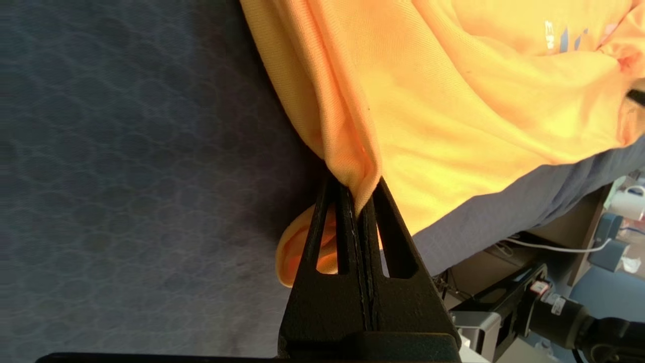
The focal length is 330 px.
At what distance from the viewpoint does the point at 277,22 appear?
88 millimetres

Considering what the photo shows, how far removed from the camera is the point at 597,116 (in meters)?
0.343

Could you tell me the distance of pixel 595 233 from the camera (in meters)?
1.088

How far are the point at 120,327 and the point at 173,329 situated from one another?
1.8 centimetres

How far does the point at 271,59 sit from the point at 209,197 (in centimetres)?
4.5

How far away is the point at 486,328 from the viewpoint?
48.5 cm

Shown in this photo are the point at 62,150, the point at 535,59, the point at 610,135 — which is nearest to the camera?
the point at 62,150

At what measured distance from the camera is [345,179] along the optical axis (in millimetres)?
112

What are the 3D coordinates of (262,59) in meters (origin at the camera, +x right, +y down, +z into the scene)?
(-0.017, -0.037, 0.095)

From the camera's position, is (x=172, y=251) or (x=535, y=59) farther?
(x=535, y=59)

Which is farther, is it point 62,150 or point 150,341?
point 150,341

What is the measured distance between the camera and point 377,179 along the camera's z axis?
10.7cm

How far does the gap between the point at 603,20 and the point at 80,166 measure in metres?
0.392

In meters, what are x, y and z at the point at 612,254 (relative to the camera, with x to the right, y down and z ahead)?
(1.001, 0.235, 1.103)

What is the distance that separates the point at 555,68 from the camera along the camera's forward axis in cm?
21.7

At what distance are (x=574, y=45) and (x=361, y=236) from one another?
0.285 metres

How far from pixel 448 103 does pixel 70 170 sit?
14.1 cm

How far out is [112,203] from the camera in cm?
8.4

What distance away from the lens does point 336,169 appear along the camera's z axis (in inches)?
4.32

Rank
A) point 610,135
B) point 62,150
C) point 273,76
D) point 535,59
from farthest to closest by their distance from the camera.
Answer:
point 610,135 > point 535,59 > point 273,76 > point 62,150

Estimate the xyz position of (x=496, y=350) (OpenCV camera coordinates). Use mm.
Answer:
(298, 278, 548)

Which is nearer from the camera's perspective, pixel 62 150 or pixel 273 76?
pixel 62 150

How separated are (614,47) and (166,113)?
0.378 meters
